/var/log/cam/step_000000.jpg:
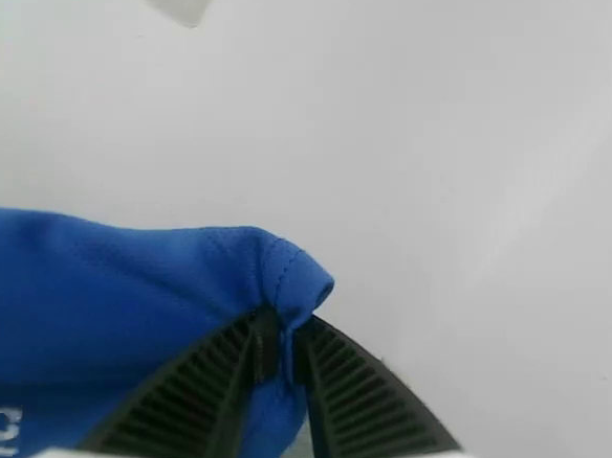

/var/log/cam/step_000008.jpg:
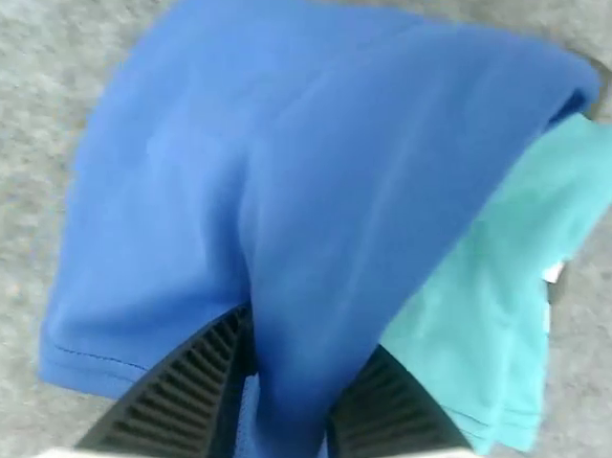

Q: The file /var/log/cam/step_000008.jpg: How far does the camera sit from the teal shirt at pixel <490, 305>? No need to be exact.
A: approximately 189 millimeters
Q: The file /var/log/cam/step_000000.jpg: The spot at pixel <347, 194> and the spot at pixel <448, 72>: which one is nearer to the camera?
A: the spot at pixel <448, 72>
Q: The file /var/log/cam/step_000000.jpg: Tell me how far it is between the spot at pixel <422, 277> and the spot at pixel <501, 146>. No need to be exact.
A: approximately 210 millimeters
